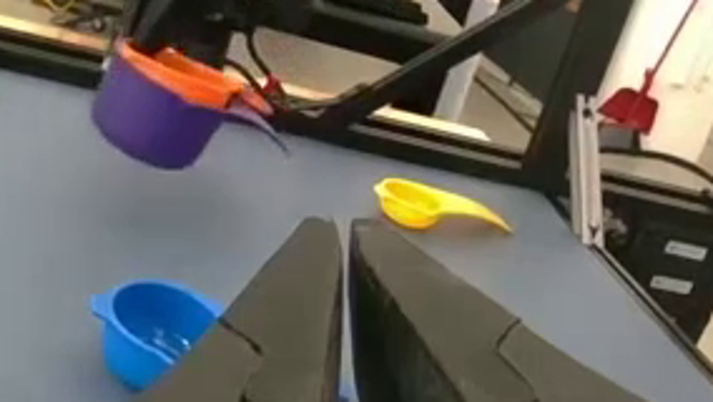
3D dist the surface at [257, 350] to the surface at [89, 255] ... 16.7 inches
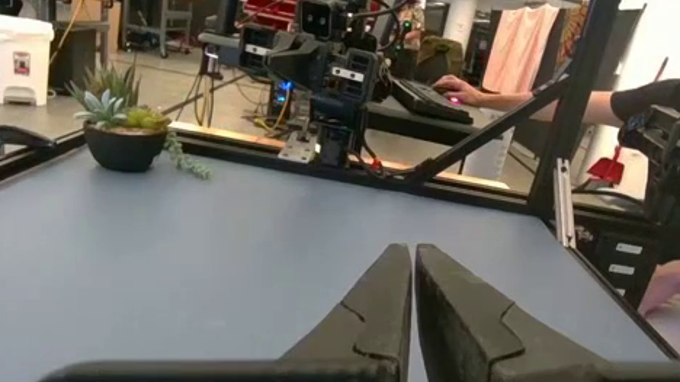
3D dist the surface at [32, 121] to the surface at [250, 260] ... 148.2 inches
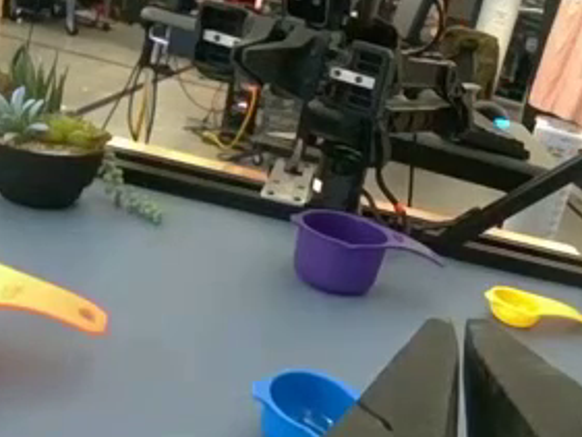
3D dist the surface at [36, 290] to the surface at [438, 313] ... 13.6 inches
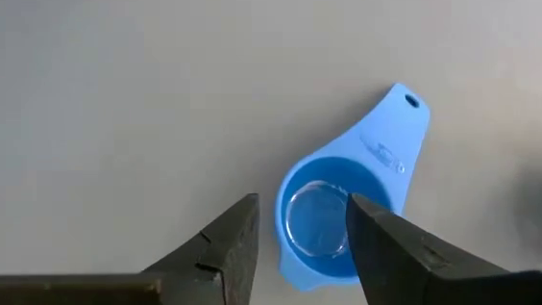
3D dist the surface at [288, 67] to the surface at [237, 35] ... 1.5 inches
